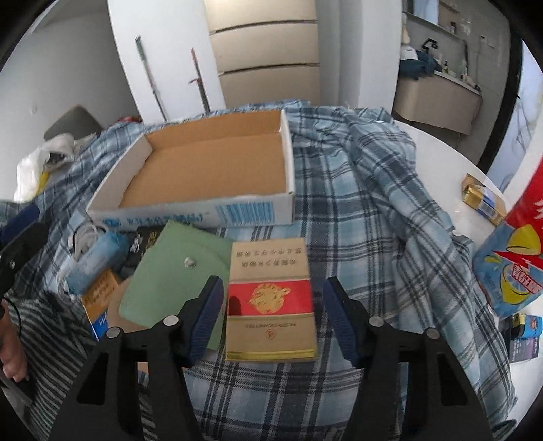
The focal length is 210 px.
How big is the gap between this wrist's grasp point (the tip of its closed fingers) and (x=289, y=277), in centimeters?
1.4

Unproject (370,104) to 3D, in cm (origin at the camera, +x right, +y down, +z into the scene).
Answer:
(61.4, -74.6, 101.0)

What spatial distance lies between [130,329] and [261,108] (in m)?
0.413

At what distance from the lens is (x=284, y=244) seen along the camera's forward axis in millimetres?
154

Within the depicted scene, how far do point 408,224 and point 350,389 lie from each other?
0.133 metres

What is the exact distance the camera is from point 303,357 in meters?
0.102

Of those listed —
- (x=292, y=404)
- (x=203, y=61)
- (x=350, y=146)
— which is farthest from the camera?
(x=203, y=61)

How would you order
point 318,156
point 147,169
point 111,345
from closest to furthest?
point 111,345, point 318,156, point 147,169

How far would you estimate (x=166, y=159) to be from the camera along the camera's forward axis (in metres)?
0.290

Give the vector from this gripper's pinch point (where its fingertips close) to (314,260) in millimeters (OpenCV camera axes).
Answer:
(35, -8, 40)

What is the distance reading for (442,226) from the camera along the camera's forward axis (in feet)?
0.432

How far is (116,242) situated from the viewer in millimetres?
156

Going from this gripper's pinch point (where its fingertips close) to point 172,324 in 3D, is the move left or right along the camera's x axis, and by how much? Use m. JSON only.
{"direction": "left", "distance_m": 0.041}

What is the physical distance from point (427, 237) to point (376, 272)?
51 millimetres

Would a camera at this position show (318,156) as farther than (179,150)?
No

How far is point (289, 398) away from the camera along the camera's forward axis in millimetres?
105

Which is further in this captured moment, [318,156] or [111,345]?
[318,156]

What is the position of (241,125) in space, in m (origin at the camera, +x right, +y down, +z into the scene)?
(-0.044, -0.154, 0.290)

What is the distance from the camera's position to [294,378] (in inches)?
4.49

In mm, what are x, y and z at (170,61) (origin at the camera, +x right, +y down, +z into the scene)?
(-765, -1259, 1080)

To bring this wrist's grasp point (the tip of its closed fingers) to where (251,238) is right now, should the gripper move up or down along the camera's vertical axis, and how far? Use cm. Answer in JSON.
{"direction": "up", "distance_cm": 2.6}

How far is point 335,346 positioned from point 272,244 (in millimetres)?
90

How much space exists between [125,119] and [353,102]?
113.34 inches

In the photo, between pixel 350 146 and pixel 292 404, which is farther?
pixel 350 146

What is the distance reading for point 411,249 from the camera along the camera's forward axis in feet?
0.437

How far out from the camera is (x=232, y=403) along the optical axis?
10.4 centimetres

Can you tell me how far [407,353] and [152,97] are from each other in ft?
6.495
